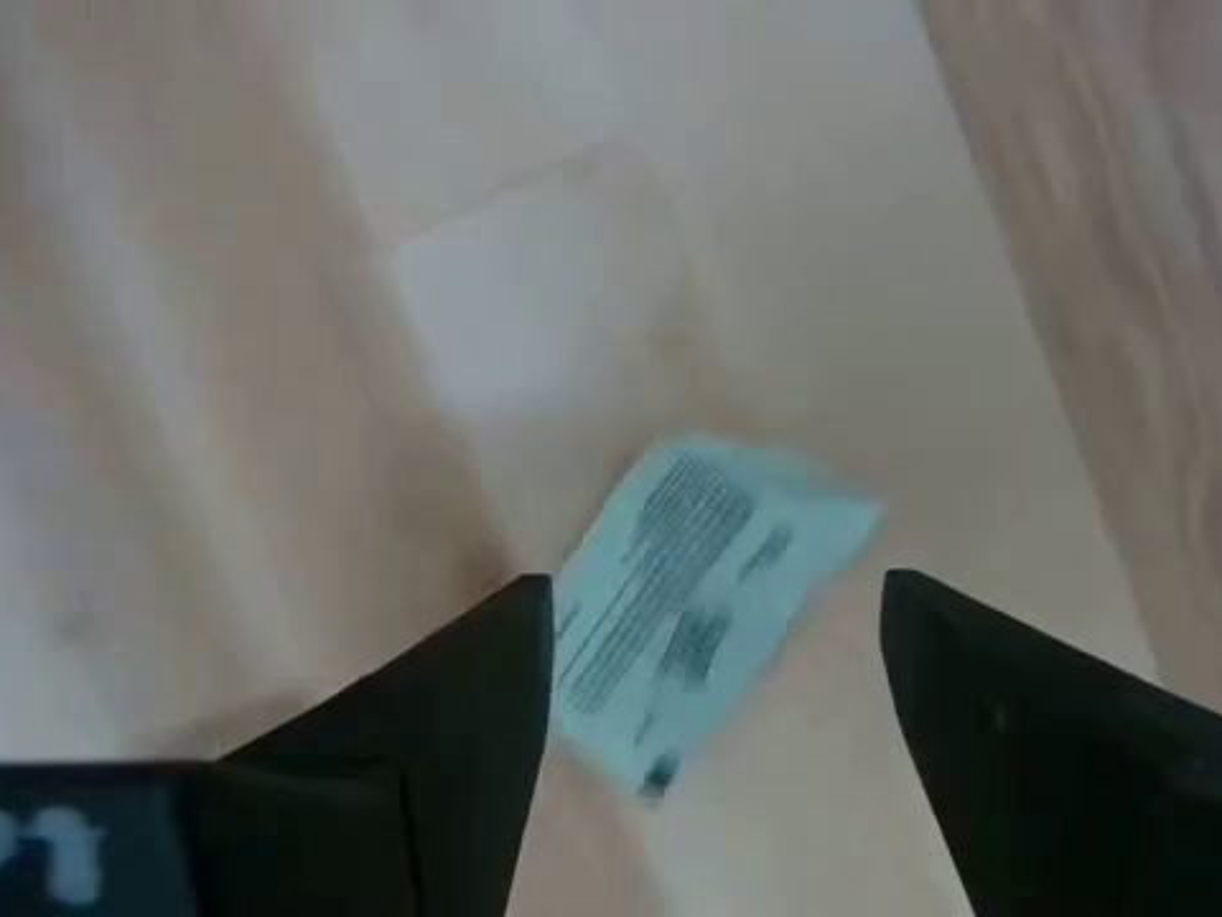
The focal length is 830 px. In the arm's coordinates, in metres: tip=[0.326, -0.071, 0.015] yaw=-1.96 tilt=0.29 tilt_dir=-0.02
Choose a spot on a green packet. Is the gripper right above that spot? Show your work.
Green packet: pixel (726, 526)
Where the gripper would land: (727, 585)
Gap right in the picture ≈ 0.000 m
Gap up in the picture ≈ 0.010 m
Picture right, in the arm's axes = (cos(yaw), sin(yaw)) = (cos(-1.96), sin(-1.96)) = (-0.379, -0.925)
Picture up, in the arm's axes = (-sin(yaw), cos(yaw)) = (0.925, -0.379)
Move = gap right × picture right + gap up × picture up = 0.000 × (-0.379, -0.925) + 0.010 × (0.925, -0.379) = (0.009, -0.004) m
New position = tip + move = (0.326, -0.071) + (0.009, -0.004) = (0.335, -0.075) m
Length of the move = √(0.009² + (-0.004)²) = 0.010 m
Lined up (within 0.02 m)? 0.010 < 0.02, so yes
